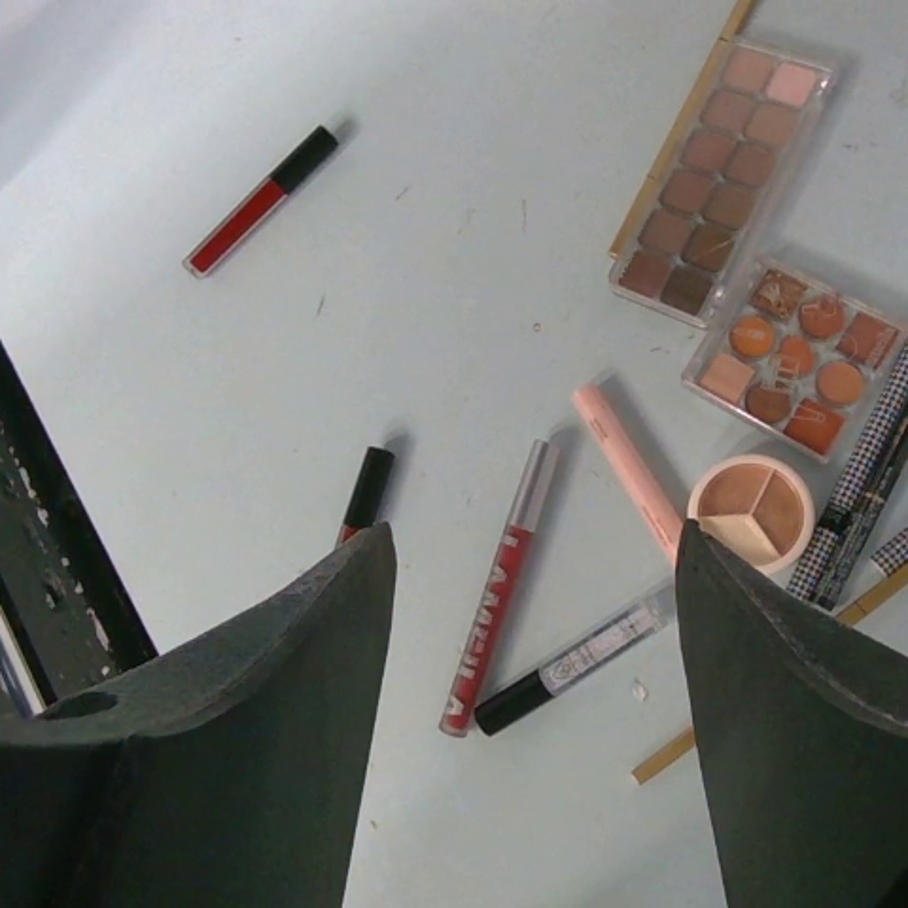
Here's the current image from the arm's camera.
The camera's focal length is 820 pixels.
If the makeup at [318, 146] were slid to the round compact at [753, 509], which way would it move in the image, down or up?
down

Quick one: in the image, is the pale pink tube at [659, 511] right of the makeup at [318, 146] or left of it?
right

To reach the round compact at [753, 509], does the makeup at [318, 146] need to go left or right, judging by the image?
right

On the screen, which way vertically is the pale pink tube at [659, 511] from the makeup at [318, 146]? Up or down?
down

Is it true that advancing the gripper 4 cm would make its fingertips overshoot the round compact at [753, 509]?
no

